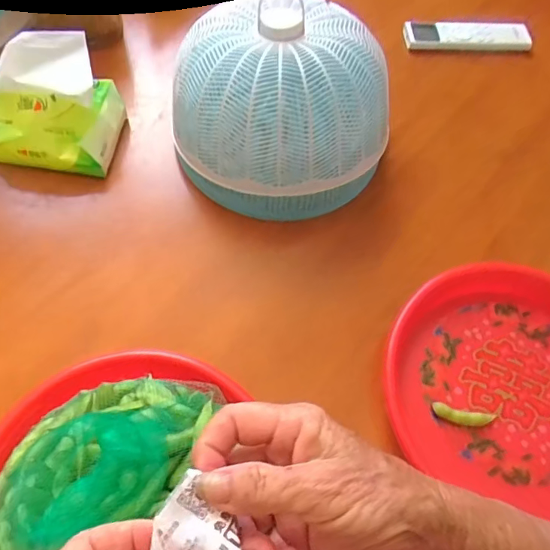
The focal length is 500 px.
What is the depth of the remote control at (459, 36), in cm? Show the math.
Opposite edges: (402, 36), (531, 37)
Real span across the view: about 17.6 cm
Span in pixels = sqrt((531 - 402)^2 + (37 - 36)^2) = 129 px
Distance from the camera = focal length * real span / span in pixels = 500 * 17.6 / 129 = 68.2 cm
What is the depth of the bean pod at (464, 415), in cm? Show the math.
Opposite edges: (431, 407), (493, 421)
Real span across the view: about 6.0 cm
Span in pixels = sqrt((493 - 431)^2 + (421 - 407)^2) = 64 px
Distance from the camera = focal length * real span / span in pixels = 500 * 6.0 / 64 = 46.9 cm
